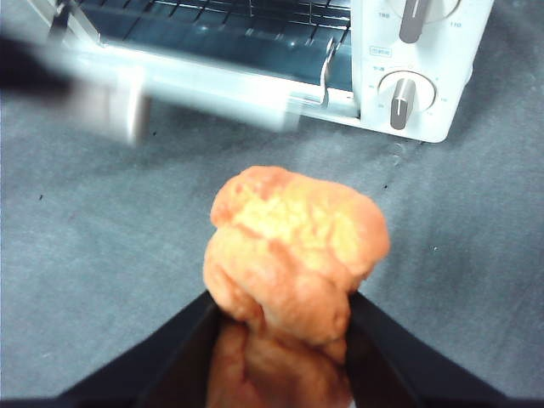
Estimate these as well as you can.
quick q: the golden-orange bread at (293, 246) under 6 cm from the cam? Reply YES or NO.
NO
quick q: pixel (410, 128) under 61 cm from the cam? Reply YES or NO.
YES
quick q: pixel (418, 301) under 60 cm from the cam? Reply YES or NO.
YES
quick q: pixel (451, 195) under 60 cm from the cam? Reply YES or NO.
YES
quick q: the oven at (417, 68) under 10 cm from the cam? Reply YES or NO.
NO
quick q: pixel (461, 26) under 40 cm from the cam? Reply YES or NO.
YES
